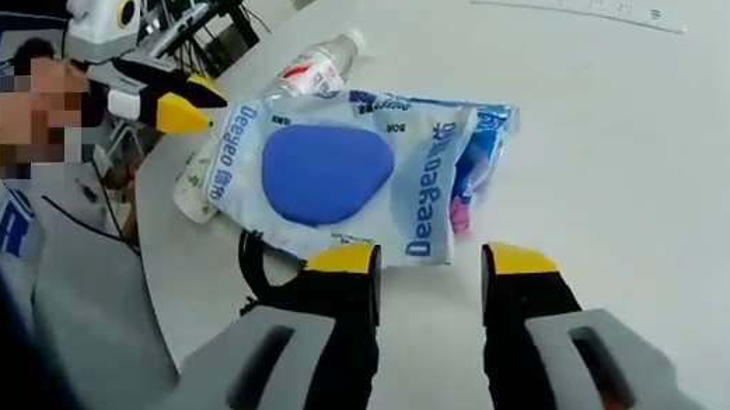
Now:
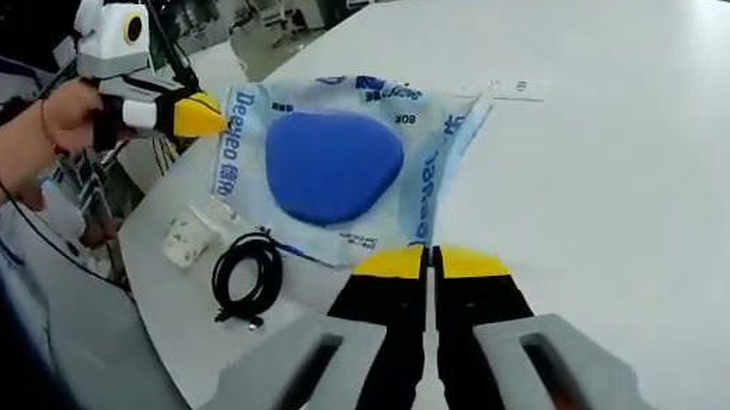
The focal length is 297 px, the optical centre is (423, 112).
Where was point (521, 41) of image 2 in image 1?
out of view
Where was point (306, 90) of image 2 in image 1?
moved
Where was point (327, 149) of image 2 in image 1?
moved
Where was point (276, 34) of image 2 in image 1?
out of view
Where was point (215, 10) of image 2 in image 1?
out of view
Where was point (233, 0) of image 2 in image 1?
out of view
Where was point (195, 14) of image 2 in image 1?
out of view
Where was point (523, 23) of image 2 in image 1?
out of view
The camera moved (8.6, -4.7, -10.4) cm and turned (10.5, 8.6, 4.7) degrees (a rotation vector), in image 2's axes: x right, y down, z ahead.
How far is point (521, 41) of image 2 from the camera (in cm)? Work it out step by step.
Match in image 1: out of view, so can't triangulate
Estimated depth ≈ 55.2 cm
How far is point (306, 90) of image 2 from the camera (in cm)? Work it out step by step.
Match in image 1: it moved, so can't triangulate
Estimated depth ≈ 21.5 cm
